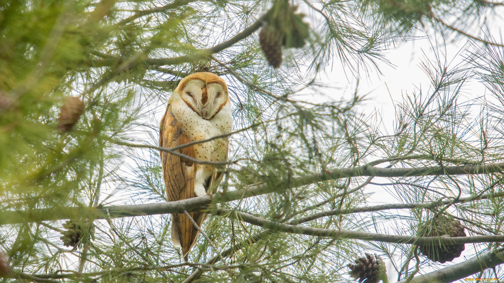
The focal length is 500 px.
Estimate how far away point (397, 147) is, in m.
0.77
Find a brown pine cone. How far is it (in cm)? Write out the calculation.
Location: (442, 231)
Opposite edges: (436, 261), (448, 219)
Span in pixels = √((448 - 436)² + (261 - 219)²) = 44 px
True span ≈ 6.8 cm
Distance from the camera = focal length · true span / span in pixels = 500 · 6.8 / 44 = 77.3 cm
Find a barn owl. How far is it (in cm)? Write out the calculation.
Location: (186, 127)
Opposite edges: (185, 260), (203, 72)
Span in pixels = √((203 - 185)² + (260 - 72)²) = 189 px
True span ≈ 37.0 cm
Distance from the camera = focal length · true span / span in pixels = 500 · 37.0 / 189 = 97.9 cm
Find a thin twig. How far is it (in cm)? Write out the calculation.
Location: (200, 230)
Opposite edges: (184, 209), (218, 251)
Span in pixels = √((218 - 184)² + (251 - 209)²) = 54 px
True span ≈ 8.2 cm
Distance from the camera = focal length · true span / span in pixels = 500 · 8.2 / 54 = 75.9 cm
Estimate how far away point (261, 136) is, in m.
0.63
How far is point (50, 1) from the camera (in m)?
0.50
